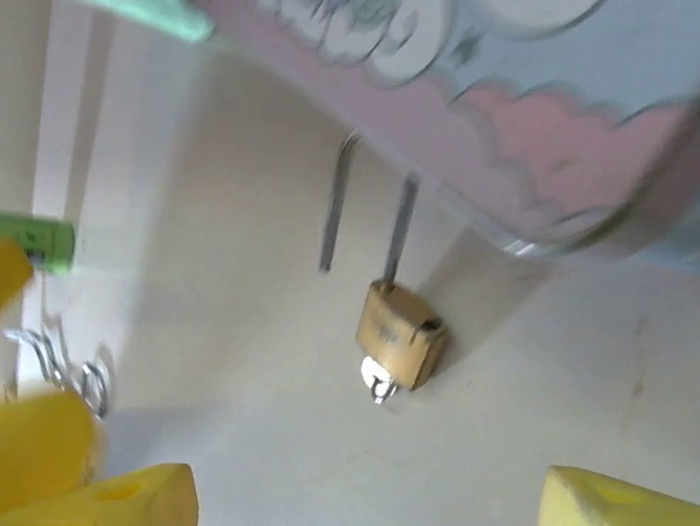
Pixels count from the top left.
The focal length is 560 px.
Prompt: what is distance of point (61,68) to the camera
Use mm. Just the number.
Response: 582

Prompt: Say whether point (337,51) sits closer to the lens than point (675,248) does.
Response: No.

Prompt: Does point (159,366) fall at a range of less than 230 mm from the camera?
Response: No.

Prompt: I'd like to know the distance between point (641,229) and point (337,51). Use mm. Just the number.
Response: 74

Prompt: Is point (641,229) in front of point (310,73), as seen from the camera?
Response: Yes.

